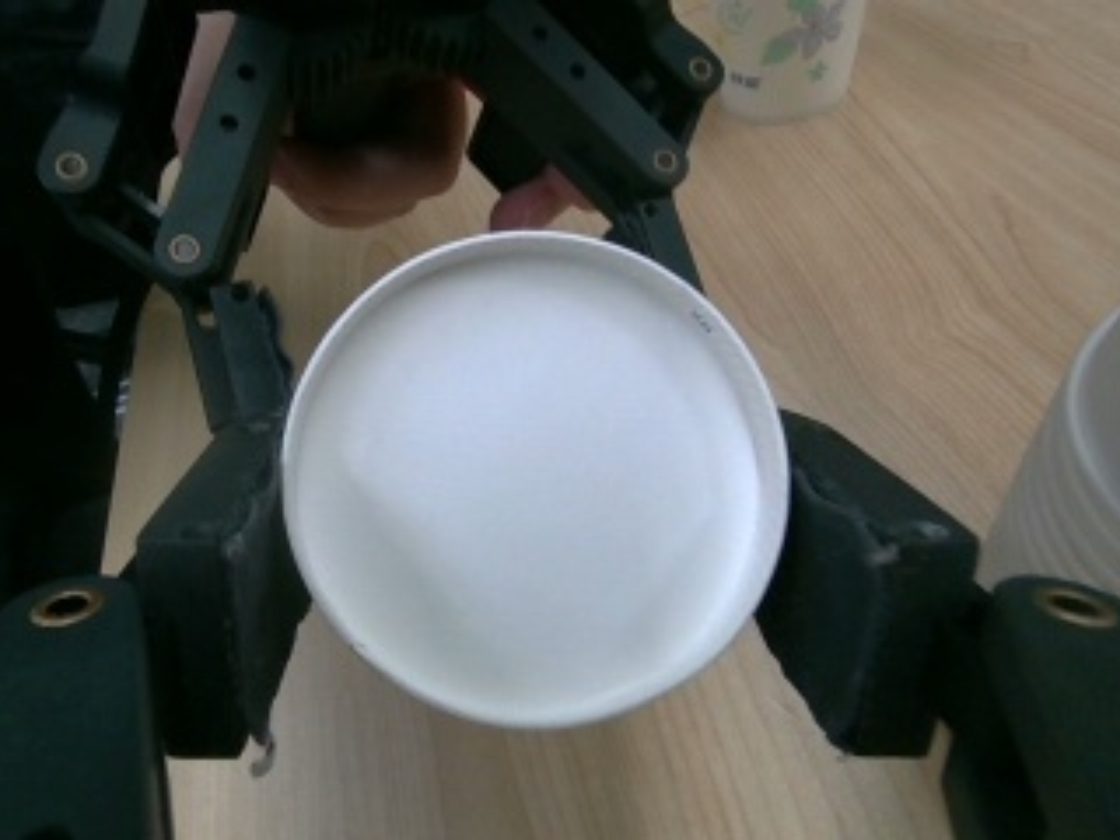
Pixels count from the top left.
**Could you tell me the width of the white paper cup located at (x=537, y=460)?
(A) 24 mm (B) 51 mm**
(B)

